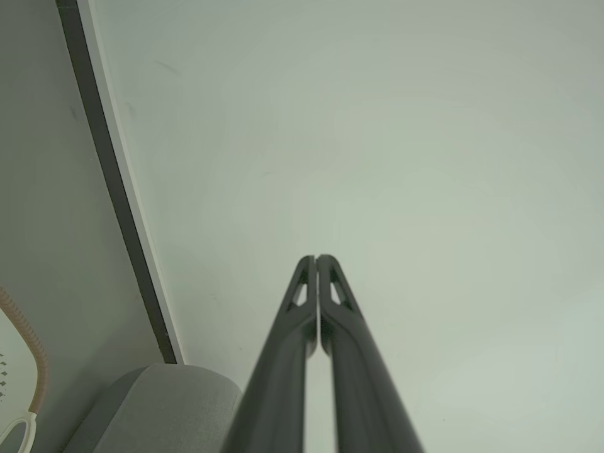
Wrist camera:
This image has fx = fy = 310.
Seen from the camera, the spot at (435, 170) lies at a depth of 25.7in.
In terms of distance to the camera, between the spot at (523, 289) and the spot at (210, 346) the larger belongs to the spot at (210, 346).
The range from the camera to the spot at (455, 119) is 23.9in.
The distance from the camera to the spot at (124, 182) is 27.5in.
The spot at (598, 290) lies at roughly 28.9in from the camera.
